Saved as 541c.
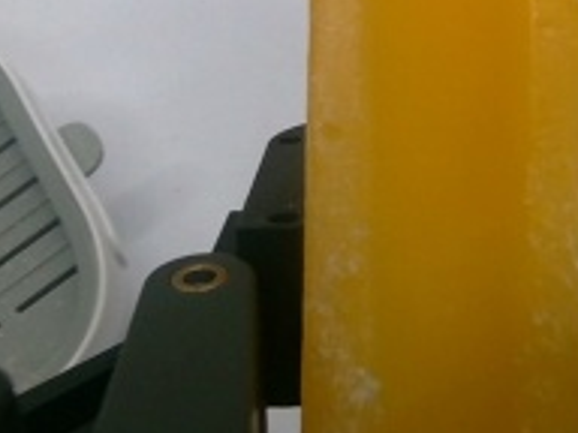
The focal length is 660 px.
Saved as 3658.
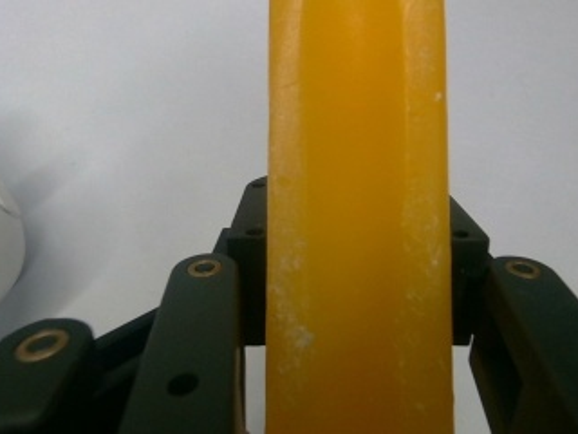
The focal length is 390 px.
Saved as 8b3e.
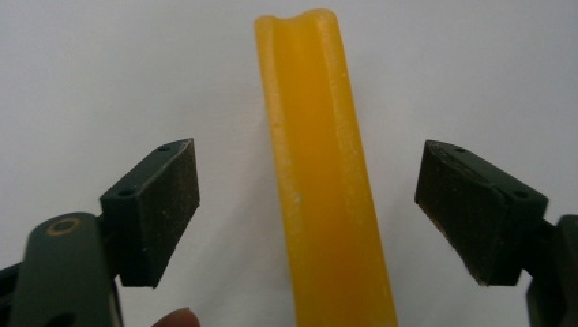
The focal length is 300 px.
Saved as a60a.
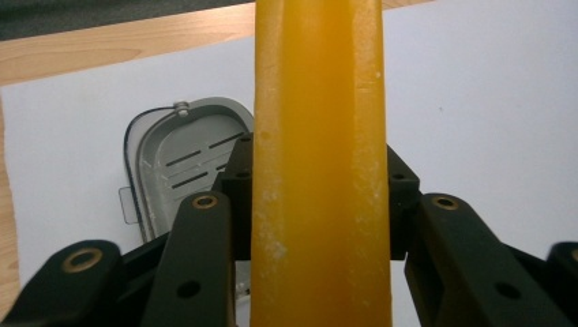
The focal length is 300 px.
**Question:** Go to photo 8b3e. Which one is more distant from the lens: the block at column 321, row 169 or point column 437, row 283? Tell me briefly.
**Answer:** point column 437, row 283

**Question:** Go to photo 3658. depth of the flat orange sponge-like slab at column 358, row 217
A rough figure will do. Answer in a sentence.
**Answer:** It's about 7 cm away.

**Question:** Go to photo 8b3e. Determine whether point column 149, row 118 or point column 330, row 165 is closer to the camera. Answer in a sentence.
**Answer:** Point column 330, row 165 is nearer.

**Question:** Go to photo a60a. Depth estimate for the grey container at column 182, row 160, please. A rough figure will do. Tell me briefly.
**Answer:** 20 cm, roughly.

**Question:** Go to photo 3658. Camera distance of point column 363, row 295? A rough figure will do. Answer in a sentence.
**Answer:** The depth is 7 cm.

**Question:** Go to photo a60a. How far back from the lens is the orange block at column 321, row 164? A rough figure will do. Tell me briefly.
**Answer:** Roughly 7 cm.

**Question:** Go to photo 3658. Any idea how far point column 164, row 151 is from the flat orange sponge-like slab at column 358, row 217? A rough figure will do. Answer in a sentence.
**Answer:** That's roughly 18 cm.

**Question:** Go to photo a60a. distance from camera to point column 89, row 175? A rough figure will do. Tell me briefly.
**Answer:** Somewhere near 22 cm.

